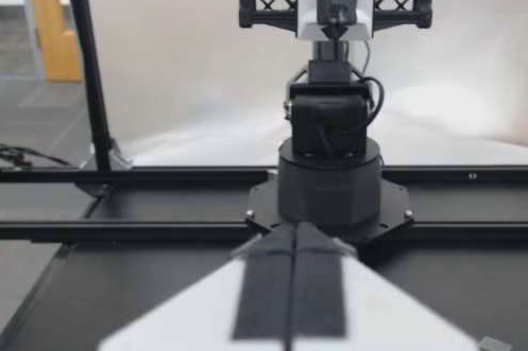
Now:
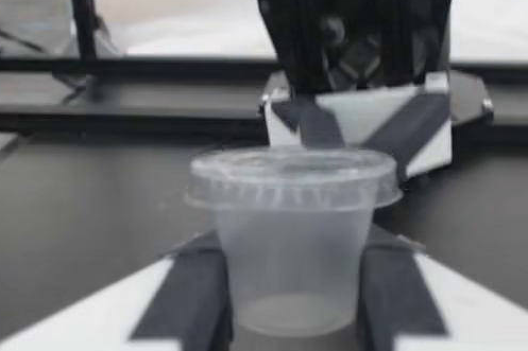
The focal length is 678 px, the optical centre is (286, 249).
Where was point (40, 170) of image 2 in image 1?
[91, 277]
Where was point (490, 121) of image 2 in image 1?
[412, 224]
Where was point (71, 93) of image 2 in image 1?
[93, 202]
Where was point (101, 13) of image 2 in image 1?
[113, 135]
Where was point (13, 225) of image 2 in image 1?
[84, 324]
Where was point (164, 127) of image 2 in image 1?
[174, 235]
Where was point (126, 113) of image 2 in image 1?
[146, 226]
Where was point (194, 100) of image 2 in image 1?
[193, 206]
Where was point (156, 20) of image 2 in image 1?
[155, 136]
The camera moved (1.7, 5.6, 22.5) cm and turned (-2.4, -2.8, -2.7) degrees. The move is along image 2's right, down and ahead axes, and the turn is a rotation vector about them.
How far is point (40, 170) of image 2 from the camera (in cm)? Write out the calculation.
Match in image 1: (91, 277)
Lens distortion: small
Without the rotation = (91, 277) rotated by (2.4, 2.8, 2.7) degrees = (126, 240)
Shift in x = 126 - 40 = 86 px
Pixels from centre = 126 - 286 = -160 px
Depth = (focal length × move right - pixels from centre × move ahead) / shift = (678 × 1.7 - (-160) × 22.5) / 86 = (1152.6 - (-3600)) / 86 = 4752.6 / 86 = 55.3 cm
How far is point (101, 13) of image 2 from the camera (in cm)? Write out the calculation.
Match in image 1: (113, 135)
Lens distortion: small
Without the rotation = (113, 135) rotated by (2.4, 2.8, 2.7) degrees = (153, 100)
Shift in y = 100 - 13 = 87 px
Pixels from centre = 100 - 249 = -149 px
Depth = (focal length × move down - pixels from centre × move ahead) / shift = (678 × 5.6 - (-149) × 22.5) / 87 = (3796.8 - (-3352.5)) / 87 = 7149.3 / 87 = 82.2 cm
